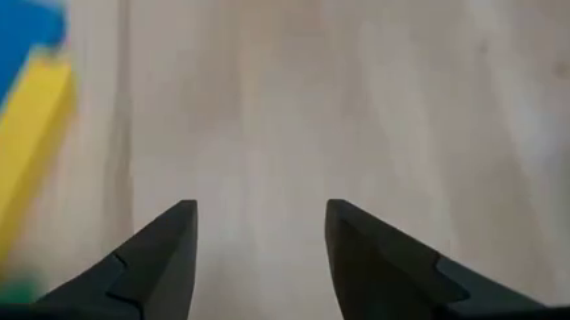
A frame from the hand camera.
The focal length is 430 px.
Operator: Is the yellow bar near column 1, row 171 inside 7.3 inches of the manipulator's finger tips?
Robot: Yep.
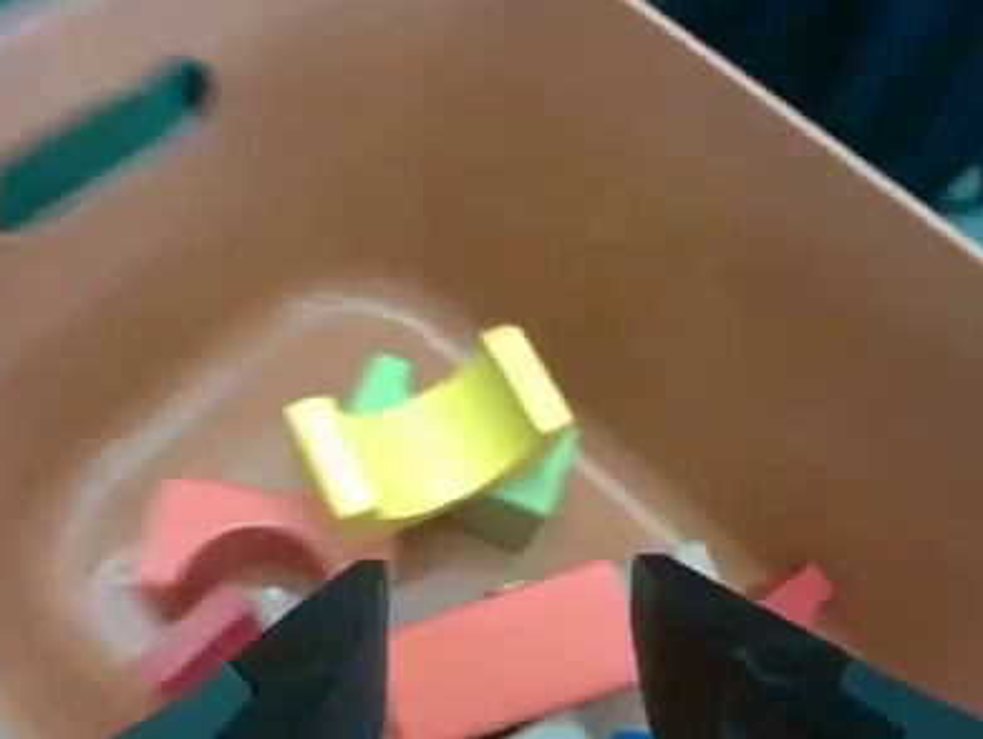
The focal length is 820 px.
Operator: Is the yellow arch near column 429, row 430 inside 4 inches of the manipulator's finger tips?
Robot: Yep.
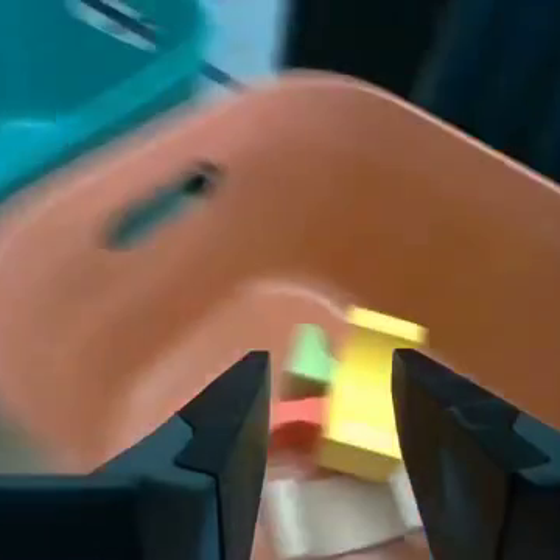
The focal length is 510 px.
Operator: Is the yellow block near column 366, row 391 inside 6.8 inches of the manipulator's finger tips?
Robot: Yep.
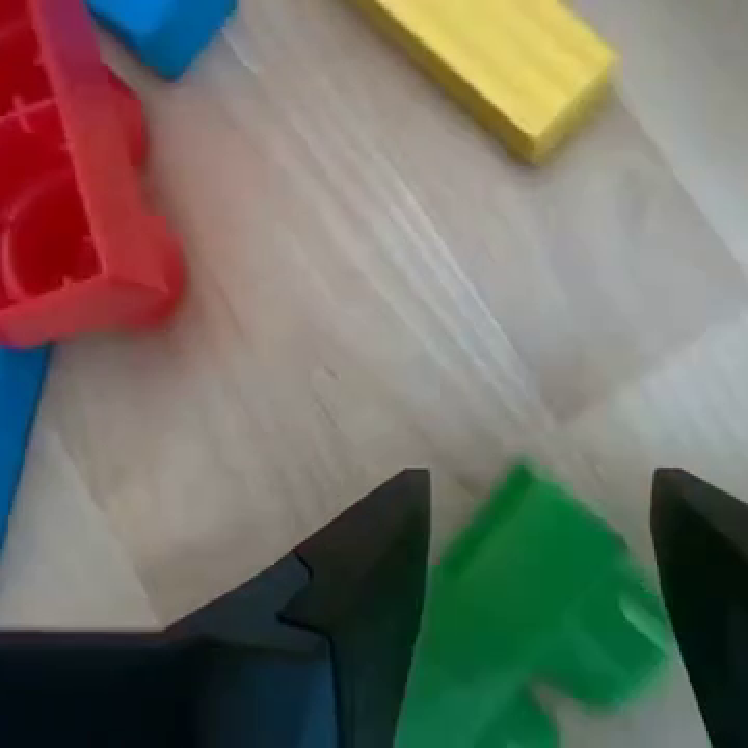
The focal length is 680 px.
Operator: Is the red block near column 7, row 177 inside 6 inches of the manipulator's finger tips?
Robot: Yep.
